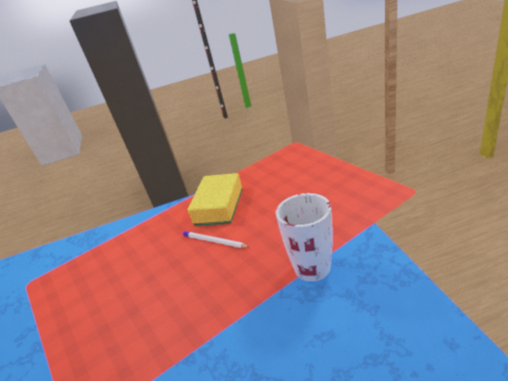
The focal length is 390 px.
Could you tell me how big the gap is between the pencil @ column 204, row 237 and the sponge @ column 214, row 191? roughly 2.1 cm
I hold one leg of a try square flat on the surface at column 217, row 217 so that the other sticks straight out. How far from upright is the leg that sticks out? roughly 89 degrees
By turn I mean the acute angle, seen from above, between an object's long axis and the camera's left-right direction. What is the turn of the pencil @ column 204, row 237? roughly 29 degrees
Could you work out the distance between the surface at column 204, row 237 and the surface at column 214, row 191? roughly 9.6 cm
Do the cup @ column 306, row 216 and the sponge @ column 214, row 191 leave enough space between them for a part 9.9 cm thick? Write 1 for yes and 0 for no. 1
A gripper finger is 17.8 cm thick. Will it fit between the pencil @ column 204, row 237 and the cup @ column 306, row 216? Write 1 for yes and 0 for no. 0
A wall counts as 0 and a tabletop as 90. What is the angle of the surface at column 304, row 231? roughly 1 degree
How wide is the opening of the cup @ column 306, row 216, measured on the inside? roughly 6.3 cm
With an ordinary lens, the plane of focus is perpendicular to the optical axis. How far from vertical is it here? roughly 32 degrees
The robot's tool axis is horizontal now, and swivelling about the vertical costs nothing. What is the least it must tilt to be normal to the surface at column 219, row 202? roughly 88 degrees
